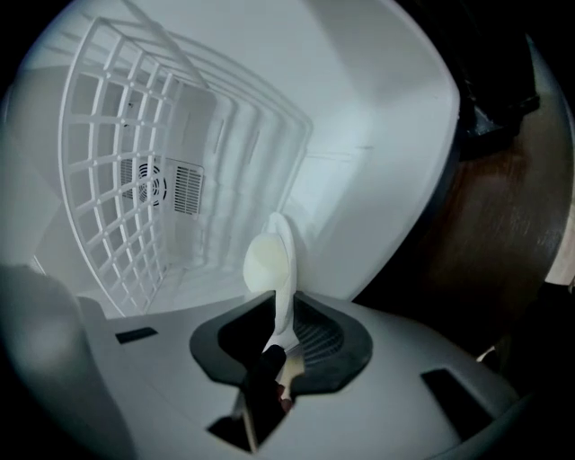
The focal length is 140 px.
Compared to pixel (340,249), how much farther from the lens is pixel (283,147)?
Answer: 116 mm
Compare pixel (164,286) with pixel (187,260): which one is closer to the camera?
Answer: pixel (164,286)
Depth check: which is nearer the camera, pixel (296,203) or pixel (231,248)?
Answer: pixel (296,203)
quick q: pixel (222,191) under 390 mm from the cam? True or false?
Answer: true
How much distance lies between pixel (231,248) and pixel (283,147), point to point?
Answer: 229 mm
